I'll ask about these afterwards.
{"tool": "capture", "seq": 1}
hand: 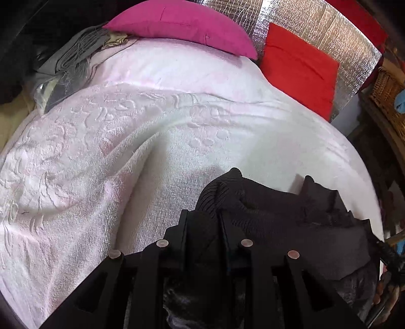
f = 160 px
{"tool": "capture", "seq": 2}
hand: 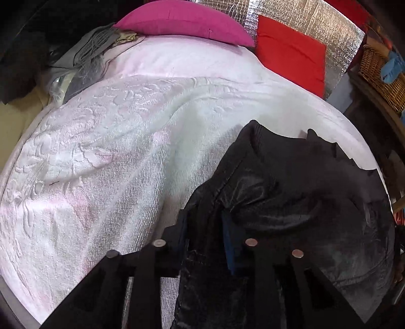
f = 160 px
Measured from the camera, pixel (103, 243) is 4.6 inches away.
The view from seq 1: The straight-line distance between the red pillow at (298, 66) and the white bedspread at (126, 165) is 29.4 inches.
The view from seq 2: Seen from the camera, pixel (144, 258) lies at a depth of 2.4 inches.
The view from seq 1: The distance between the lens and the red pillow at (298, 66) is 17.9 inches.
